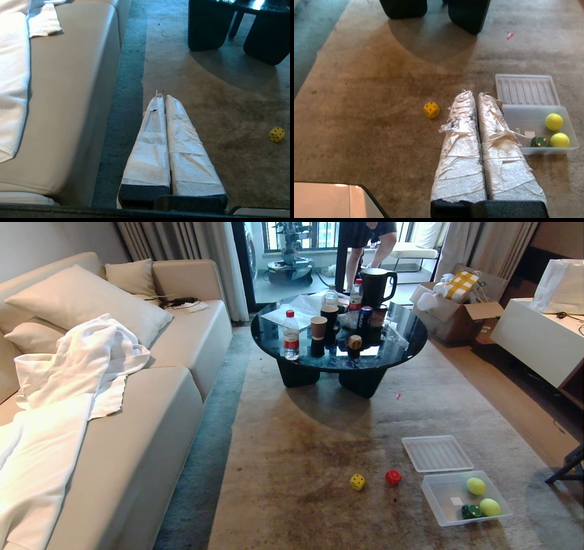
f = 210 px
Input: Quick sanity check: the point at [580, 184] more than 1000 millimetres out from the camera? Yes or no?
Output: No.
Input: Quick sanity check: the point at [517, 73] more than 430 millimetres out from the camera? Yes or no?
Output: Yes.
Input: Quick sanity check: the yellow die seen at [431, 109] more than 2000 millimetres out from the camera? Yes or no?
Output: No.
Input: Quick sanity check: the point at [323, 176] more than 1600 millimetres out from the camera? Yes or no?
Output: No.
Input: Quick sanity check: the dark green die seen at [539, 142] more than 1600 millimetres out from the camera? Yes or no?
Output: No.
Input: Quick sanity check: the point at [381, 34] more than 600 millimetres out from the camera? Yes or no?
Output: Yes.
